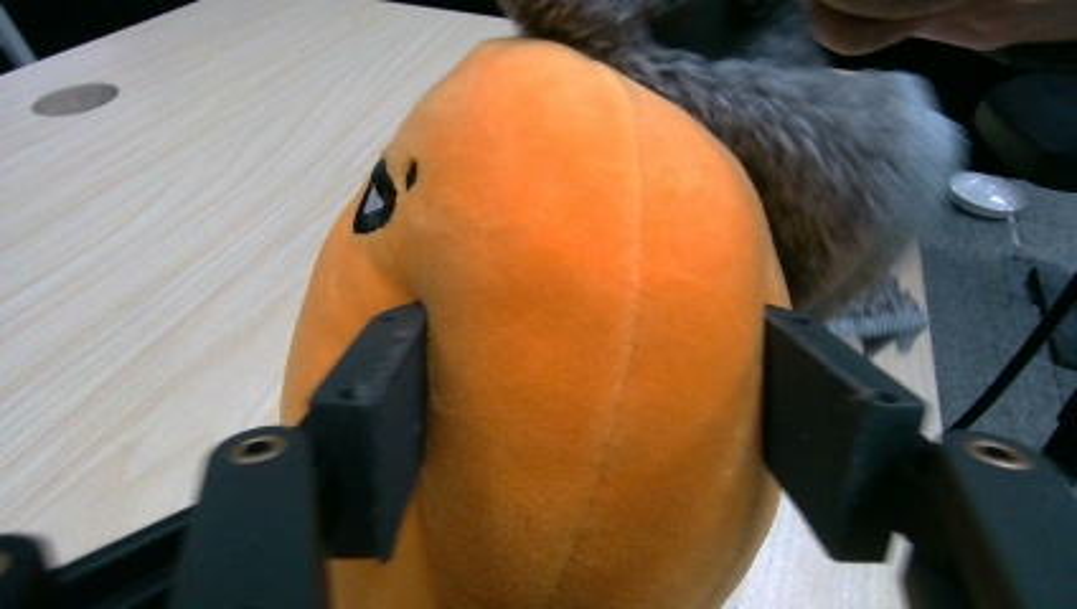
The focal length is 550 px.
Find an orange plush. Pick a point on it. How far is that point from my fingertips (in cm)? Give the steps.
Where the fingertips would meet: at (585, 341), depth ≈ 11.4 cm
Orange plush: at (570, 234), depth ≈ 7.9 cm
Forward = object depth − fingertip depth = 7.9 − 11.4 = -3.5 cm
Right of the fingertips ≈ -0.5 cm
Down from the fingertips ≈ -1.7 cm
Distance = √(forward² + right² + down²) = √((-3.5)² + (-0.5)² + (-1.7)²) = 3.9 cm
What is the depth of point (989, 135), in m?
0.288
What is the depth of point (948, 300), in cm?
118.8
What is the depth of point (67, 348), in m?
0.219
